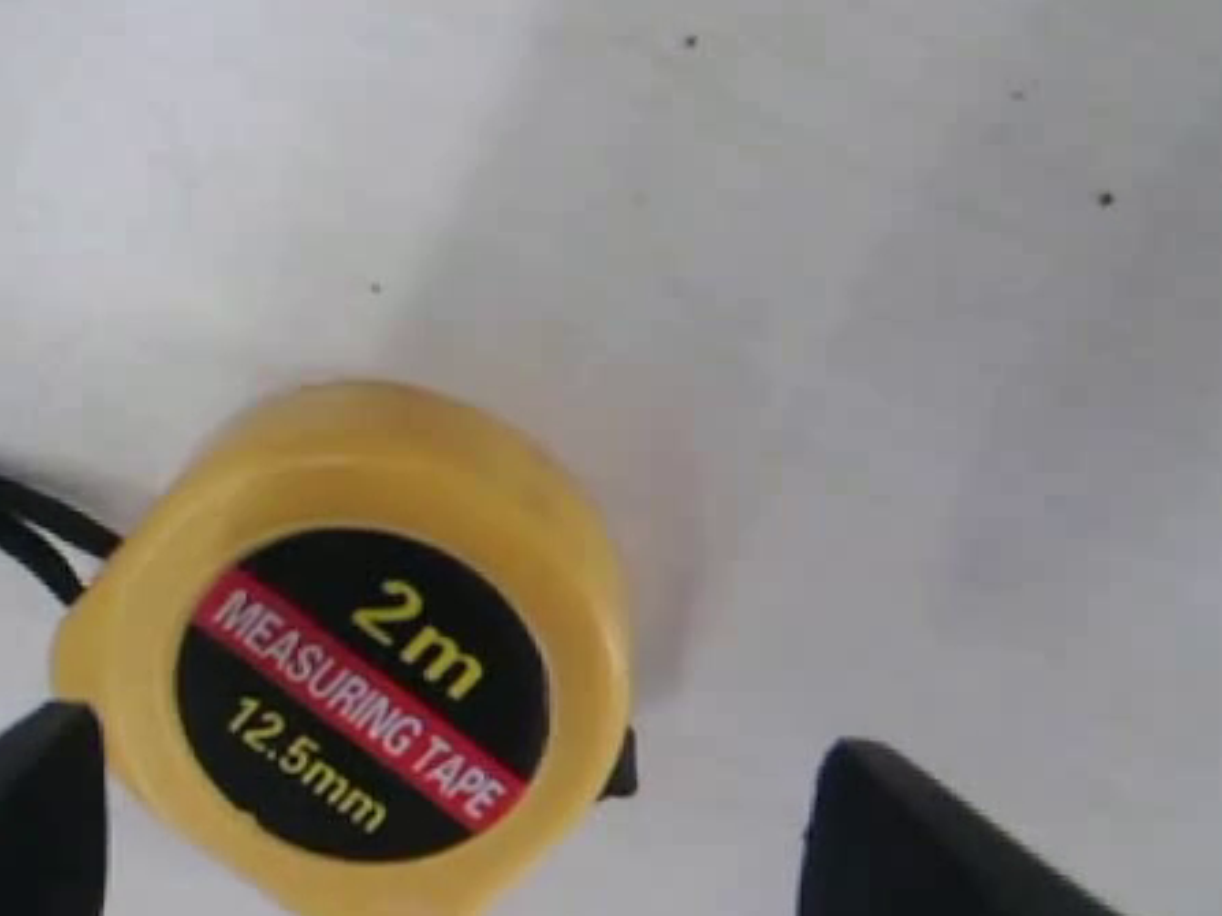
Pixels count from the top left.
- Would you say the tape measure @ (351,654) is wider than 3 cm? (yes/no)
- yes
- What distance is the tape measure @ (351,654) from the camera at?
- 14.2 cm
